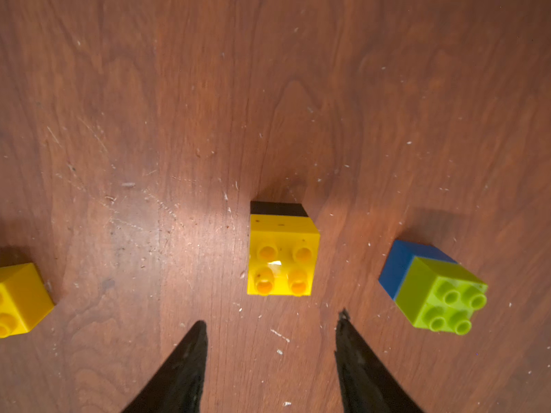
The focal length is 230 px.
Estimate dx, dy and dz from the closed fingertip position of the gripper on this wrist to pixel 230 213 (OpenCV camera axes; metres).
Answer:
(-0.028, -0.046, 0.041)

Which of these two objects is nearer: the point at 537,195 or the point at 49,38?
the point at 49,38

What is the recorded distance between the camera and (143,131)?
0.12 meters

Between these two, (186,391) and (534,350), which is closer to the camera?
(186,391)

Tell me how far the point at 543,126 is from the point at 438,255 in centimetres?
9.4

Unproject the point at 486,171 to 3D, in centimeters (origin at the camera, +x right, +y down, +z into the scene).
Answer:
(13.1, -2.1, 14.2)

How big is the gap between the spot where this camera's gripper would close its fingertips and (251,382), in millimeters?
120

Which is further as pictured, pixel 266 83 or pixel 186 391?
pixel 266 83

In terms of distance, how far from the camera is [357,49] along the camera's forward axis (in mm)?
115

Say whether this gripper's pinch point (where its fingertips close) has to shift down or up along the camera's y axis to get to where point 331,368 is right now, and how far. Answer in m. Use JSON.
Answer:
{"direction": "down", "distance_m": 0.071}

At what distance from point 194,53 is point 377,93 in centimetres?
9.5

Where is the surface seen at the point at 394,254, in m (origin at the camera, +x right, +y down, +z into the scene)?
(0.078, 0.029, 0.151)

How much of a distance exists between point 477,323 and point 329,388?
0.13 m

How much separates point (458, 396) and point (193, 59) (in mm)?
327

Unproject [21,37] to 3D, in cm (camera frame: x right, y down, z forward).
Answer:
(-11.2, -7.0, 10.2)

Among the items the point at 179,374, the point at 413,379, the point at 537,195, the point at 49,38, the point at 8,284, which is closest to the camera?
the point at 179,374

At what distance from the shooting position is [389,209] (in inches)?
5.70

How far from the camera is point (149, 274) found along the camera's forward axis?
145 millimetres

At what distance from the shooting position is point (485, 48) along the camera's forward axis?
0.392ft

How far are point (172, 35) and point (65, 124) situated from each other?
0.07m

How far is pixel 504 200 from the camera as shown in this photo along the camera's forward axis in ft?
0.49

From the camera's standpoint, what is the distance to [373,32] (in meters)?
0.11

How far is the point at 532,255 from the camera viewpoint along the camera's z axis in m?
0.17

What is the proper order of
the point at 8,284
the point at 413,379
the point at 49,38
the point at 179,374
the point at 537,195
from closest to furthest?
the point at 179,374
the point at 49,38
the point at 8,284
the point at 537,195
the point at 413,379

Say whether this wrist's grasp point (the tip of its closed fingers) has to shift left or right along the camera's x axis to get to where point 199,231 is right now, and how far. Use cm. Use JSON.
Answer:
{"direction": "left", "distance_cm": 4.7}

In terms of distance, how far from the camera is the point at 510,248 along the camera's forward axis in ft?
0.54

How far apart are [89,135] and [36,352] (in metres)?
0.15
